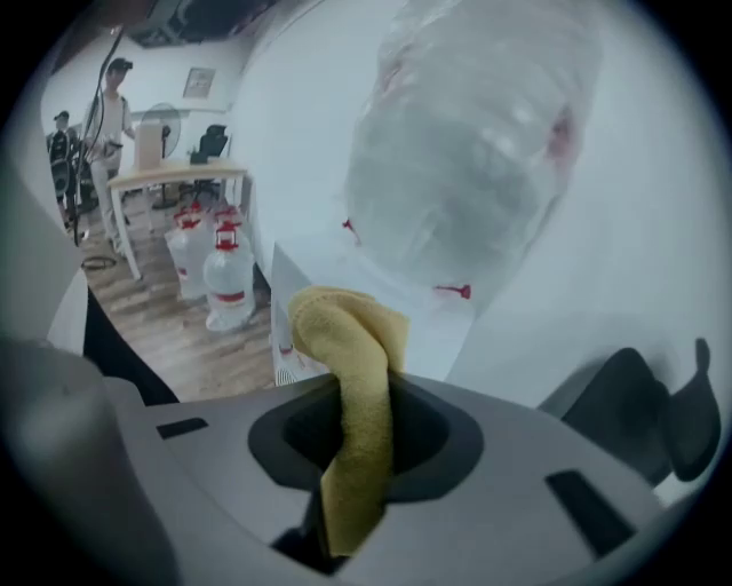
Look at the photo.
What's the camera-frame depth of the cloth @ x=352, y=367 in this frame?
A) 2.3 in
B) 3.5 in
B
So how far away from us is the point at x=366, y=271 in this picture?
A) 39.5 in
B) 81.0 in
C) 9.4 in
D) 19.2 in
C
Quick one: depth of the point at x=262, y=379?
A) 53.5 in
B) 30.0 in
B
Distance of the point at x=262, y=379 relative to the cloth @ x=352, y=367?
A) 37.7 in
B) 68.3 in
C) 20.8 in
A
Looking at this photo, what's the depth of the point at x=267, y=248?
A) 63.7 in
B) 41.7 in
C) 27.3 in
B
